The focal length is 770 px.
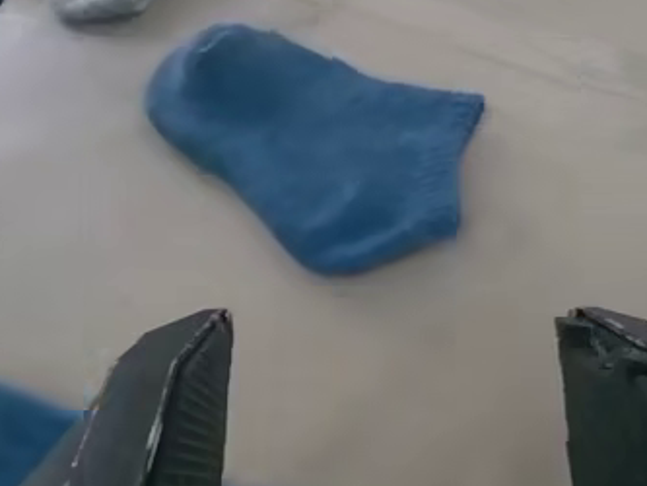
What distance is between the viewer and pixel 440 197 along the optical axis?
0.265 metres

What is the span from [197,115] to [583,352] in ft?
0.795

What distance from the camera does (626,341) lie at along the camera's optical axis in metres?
0.083

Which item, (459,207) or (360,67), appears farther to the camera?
(360,67)

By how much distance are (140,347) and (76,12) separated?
0.362 m

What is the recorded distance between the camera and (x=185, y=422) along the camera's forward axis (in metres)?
0.074

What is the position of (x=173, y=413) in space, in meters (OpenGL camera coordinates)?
(-0.014, -0.016, -0.072)

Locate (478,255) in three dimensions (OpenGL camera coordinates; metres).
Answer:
(0.051, -0.004, -0.251)

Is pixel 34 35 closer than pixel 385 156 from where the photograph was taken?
No

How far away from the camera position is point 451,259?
0.250 meters

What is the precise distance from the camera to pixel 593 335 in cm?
8.9

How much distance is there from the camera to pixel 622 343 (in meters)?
0.083

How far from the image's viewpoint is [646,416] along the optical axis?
0.236 ft

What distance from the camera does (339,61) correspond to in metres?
0.327

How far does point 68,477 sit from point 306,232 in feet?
0.644

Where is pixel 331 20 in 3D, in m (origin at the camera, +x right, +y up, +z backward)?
(0.004, 0.109, -0.375)

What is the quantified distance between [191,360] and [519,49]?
30.0cm

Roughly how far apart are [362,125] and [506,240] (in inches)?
3.01

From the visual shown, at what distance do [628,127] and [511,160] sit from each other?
0.052 metres

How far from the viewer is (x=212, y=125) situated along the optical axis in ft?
1.003
